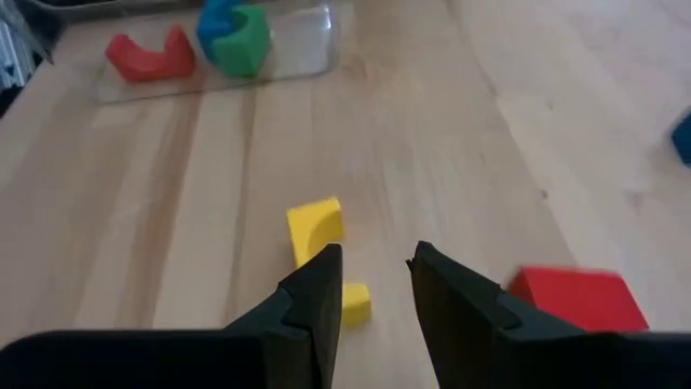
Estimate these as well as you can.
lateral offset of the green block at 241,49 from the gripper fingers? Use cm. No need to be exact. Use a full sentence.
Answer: The lateral move that lines the hand up with the green block at 241,49 is 10 cm to the left.
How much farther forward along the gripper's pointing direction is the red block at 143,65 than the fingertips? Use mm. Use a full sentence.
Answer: The along-axis distance from the fingertips to the red block at 143,65 works out to 237 mm.
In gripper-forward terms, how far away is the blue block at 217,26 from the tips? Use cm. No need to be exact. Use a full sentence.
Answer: The approach-axis offset between the TCP and the blue block at 217,26 is 24 cm.
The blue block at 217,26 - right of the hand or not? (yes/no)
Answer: no
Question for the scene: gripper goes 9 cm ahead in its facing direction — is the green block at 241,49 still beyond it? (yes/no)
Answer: yes
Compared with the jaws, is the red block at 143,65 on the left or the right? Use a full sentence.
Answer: Relative to my fingers, the red block at 143,65 is on my left.
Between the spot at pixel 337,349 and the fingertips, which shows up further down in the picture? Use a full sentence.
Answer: The spot at pixel 337,349 is further down in the picture.
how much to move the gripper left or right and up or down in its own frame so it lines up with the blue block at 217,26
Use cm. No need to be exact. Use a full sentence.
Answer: To line the gripper up with the blue block at 217,26 in its own frame, it should move 12 cm to the left and 9 cm up.
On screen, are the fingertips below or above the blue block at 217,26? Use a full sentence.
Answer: In the picture, the fingertips are below the blue block at 217,26.
